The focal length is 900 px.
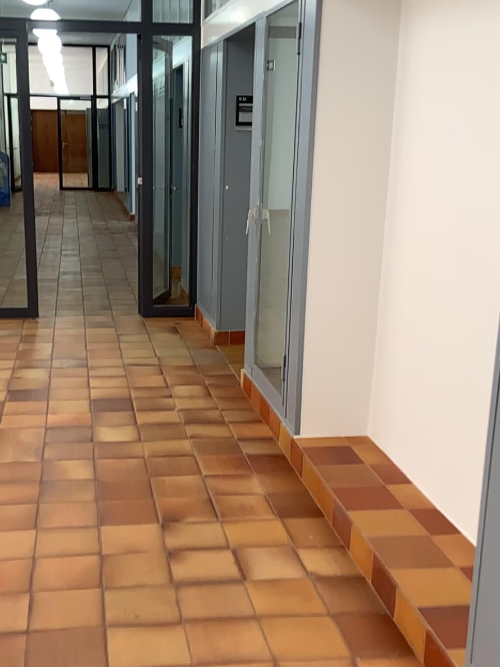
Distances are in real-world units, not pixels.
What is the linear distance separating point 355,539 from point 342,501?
37 centimetres

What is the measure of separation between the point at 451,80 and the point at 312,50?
0.93m

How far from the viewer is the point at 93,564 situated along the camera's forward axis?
322 cm

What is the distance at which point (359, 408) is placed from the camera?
4470 millimetres

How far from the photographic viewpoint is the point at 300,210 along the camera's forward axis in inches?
173

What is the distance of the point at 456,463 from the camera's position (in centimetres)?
334

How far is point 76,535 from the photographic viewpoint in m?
3.46

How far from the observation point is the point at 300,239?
438 centimetres

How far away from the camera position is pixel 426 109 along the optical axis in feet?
12.3

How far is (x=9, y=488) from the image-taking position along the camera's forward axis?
12.7 feet

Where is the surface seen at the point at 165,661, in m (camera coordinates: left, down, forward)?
(0.25, 0.98, 2.65)

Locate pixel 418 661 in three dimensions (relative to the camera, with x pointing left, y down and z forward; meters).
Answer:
(-0.51, 0.99, 2.71)

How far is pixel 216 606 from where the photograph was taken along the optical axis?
2.98 metres

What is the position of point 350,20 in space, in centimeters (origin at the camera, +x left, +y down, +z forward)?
(-44, -137, 403)

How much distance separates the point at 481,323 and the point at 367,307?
48.7 inches
